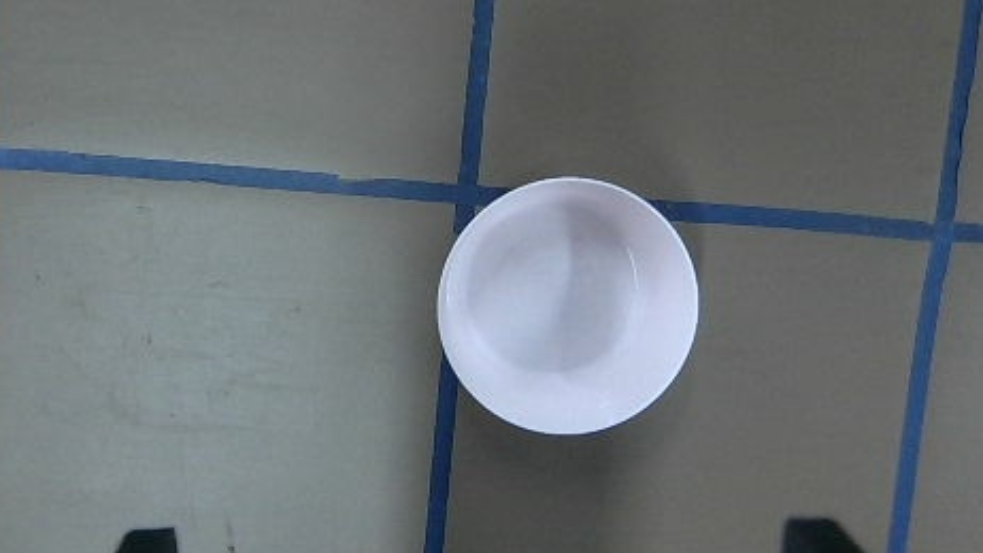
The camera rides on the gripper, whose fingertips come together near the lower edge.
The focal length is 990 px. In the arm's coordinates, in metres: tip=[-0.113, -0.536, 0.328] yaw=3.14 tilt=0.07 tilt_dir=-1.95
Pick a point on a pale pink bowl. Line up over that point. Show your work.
Pale pink bowl: at (571, 307)
Where the gripper would land: (410, 273)
Gap right in the image ≈ 0.081 m
Gap up in the image ≈ -0.020 m
Image right, in the arm's axes = (cos(yaw), sin(yaw)) = (cos(3.14), sin(3.14)) = (-1.000, 0.002)
Image up, in the arm's axes = (-sin(yaw), cos(yaw)) = (-0.002, -1.000)
Move = gap right * image right + gap up * image up = 0.081 * (-1.000, 0.002) + (-0.020) * (-0.002, -1.000) = (-0.081, 0.020) m
Goal = tip + move = (-0.113, -0.536) + (-0.081, 0.020) = (-0.194, -0.516) m
Length of the move = sqrt((-0.081)^2 + 0.020^2) = 0.083 m
Already lined up (within 0.02 m)? 0.083 >= 0.02, so no
